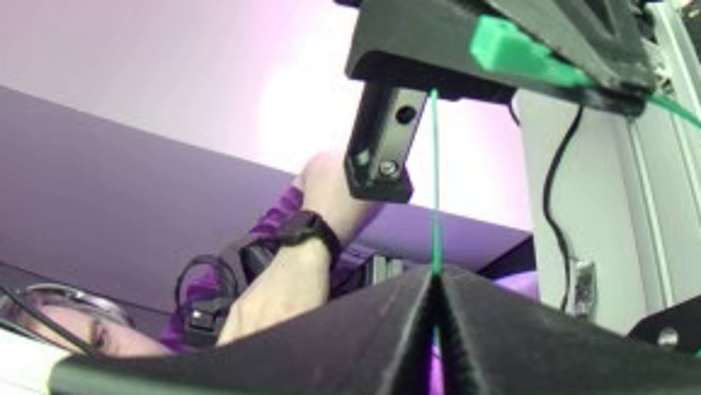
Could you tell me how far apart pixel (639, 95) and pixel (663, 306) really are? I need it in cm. 28.3 cm.
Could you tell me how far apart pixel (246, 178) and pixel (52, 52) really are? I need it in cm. 61.6 cm.
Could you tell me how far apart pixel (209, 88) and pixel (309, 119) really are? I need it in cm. 27.7 cm.
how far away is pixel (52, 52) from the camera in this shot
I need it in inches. 49.0 in.
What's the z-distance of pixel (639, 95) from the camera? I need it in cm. 7.2 cm.
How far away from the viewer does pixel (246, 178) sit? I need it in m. 1.395 m.
